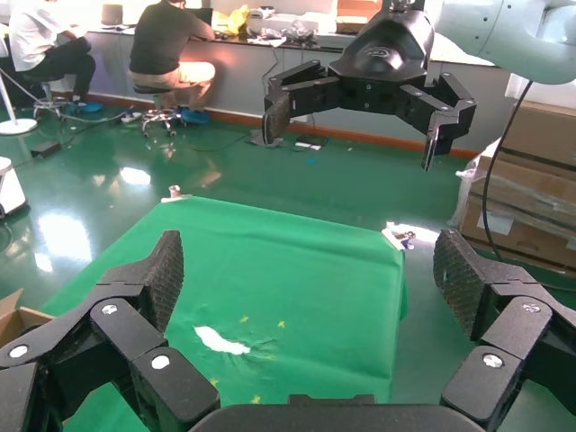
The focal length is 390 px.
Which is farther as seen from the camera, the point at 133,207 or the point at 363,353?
the point at 133,207

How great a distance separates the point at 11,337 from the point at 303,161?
2.50m

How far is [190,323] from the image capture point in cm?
64.9

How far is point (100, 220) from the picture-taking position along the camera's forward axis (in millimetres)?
2245

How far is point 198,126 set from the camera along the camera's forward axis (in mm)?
3481

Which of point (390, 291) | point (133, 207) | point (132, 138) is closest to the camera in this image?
point (390, 291)

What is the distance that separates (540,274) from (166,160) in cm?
243.8

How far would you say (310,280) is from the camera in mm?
747

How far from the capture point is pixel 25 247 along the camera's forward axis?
79.41 inches

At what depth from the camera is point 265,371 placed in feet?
1.90

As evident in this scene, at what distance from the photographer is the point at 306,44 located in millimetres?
2983

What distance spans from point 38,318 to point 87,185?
223.6 centimetres

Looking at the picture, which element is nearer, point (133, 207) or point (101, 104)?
point (133, 207)

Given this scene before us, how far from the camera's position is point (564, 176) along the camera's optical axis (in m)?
1.66

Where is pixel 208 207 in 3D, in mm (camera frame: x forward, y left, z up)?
(948, 193, 20)

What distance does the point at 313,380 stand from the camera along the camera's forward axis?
56.8 centimetres

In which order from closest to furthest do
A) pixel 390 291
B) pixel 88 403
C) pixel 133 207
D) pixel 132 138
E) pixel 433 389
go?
pixel 88 403 < pixel 390 291 < pixel 433 389 < pixel 133 207 < pixel 132 138

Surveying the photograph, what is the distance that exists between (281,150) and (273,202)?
0.78 meters

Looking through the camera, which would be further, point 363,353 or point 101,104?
point 101,104

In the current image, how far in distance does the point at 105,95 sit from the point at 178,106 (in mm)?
965

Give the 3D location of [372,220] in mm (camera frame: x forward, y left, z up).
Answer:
(2281, -488, -30)

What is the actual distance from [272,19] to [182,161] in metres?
1.32

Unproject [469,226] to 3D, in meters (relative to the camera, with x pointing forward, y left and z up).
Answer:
(1.942, -0.899, -0.052)
